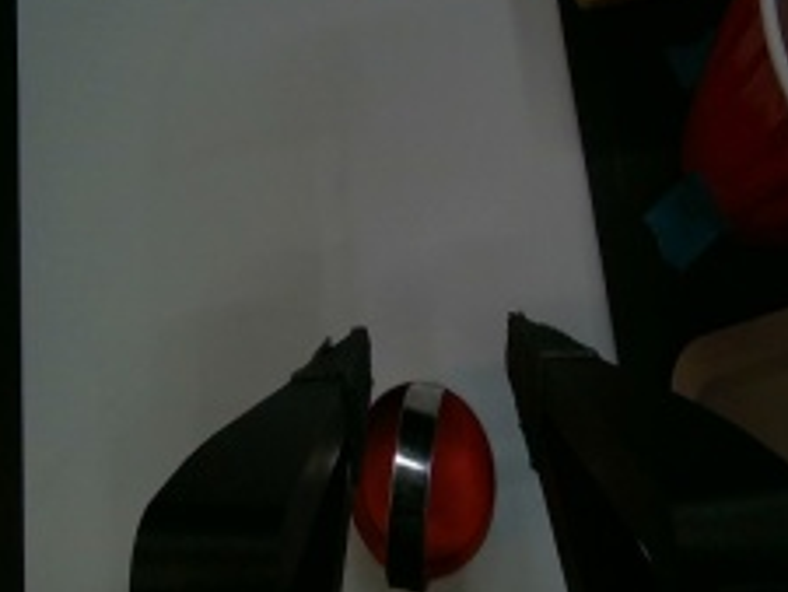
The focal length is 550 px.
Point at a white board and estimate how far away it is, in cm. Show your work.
Pixel: (281, 96)
Edge pixels: (21, 271), (596, 265)
Apparent span = sqrt((596 - 21)^2 + (271 - 265)^2) = 575 px
Physical span ≈ 26.2 cm
Depth = focal length * physical span / apparent span = 550 * 26.2 / 575 = 25.1 cm
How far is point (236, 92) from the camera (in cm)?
25.3
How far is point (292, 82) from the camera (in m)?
0.25
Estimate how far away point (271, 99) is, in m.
0.25
